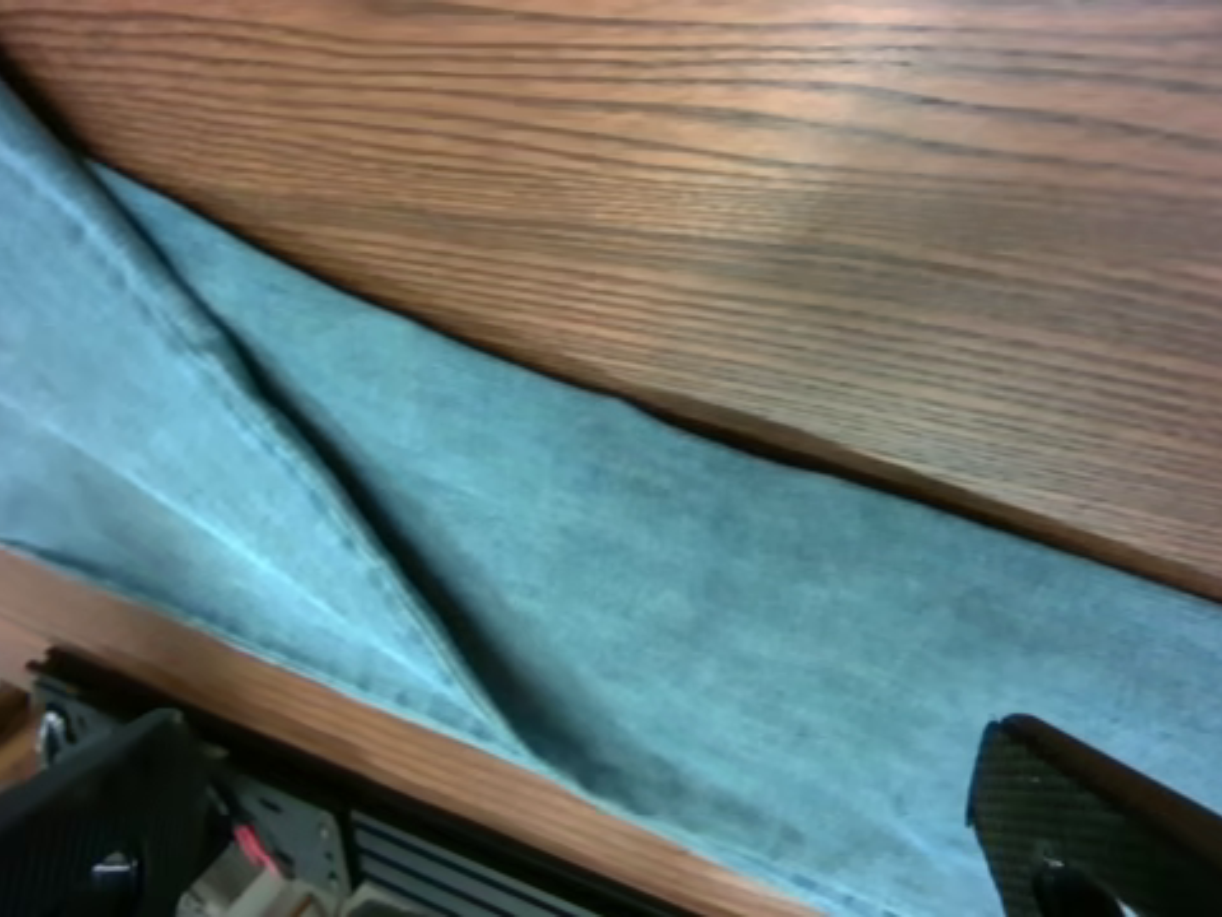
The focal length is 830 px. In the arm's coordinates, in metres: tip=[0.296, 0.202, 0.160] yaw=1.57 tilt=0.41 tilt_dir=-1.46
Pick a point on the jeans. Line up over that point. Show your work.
Jeans: at (706, 627)
Going straight down, the gripper lands at: (828, 330)
Offset right in the picture: about -0.027 m
Offset up in the picture: about -0.114 m
Picture right, in the arm's axes = (cos(yaw), sin(yaw)) = (cos(1.57), sin(1.57)) = (0.001, 1.000)
Picture up, in the arm's axes = (-sin(yaw), cos(yaw)) = (-1.000, 0.001)
Move = offset right * picture right + offset up * picture up = -0.027 * (0.001, 1.000) + (-0.114) * (-1.000, 0.001) = (0.114, -0.027) m
Target = tip + move = (0.296, 0.202) + (0.114, -0.027) = (0.410, 0.175) m
Length of the move = sqrt(0.114^2 + (-0.027)^2) = 0.117 m
Lined up to begin with (within 0.02 m)? 0.117 >= 0.02, so no
